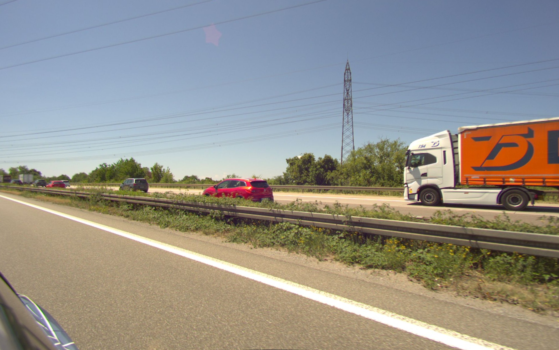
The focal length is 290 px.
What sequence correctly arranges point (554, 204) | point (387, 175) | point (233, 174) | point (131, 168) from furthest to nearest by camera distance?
point (131, 168) > point (233, 174) > point (387, 175) > point (554, 204)

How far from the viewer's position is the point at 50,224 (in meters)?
9.68

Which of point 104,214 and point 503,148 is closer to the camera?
point 104,214

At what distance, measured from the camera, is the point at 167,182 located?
57326mm

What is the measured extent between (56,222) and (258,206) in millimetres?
7499

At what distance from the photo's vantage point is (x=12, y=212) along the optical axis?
1337 cm

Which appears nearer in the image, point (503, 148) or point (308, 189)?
point (308, 189)

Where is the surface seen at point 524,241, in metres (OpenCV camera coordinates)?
(3.57, 0.94, 4.17)

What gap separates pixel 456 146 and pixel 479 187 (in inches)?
89.2

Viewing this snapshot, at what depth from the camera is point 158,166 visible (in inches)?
2404

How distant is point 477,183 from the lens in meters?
14.3

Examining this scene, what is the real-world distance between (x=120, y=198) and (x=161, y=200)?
417cm

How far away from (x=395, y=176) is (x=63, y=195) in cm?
2897

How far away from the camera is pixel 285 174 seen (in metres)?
36.0

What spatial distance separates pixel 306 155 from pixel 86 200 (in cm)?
2429

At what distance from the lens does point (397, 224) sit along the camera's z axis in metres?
5.30

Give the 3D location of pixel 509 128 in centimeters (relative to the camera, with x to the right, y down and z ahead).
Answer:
(1093, -204, 1354)

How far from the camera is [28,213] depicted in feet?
43.4

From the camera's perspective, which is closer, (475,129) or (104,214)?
(104,214)

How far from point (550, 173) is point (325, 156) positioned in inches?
846

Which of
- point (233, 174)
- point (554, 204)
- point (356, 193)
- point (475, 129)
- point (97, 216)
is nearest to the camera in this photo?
point (97, 216)

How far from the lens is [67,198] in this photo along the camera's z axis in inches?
820

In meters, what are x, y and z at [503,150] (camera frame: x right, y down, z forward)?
(11.14, -1.10, 14.18)
